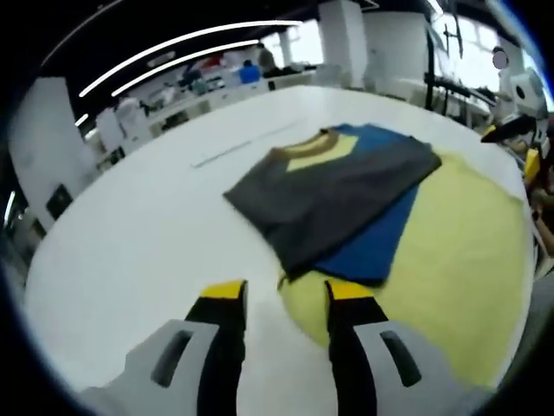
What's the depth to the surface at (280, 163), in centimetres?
It's about 27.6 centimetres away.
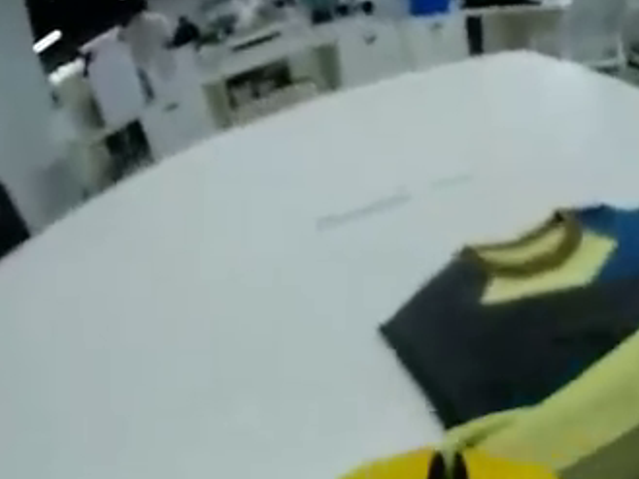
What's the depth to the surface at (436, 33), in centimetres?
It's about 222.7 centimetres away.
